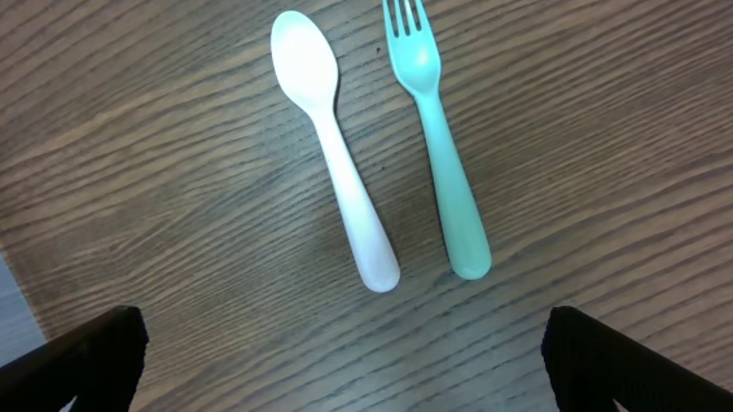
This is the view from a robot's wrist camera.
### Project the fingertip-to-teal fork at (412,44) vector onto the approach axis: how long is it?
0.158 meters

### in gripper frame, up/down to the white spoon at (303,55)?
0.037 meters up

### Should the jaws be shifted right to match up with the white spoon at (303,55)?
no

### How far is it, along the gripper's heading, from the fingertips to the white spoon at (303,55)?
0.157 meters

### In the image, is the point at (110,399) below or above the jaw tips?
below

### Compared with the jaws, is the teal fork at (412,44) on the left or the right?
right

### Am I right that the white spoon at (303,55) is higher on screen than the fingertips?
yes

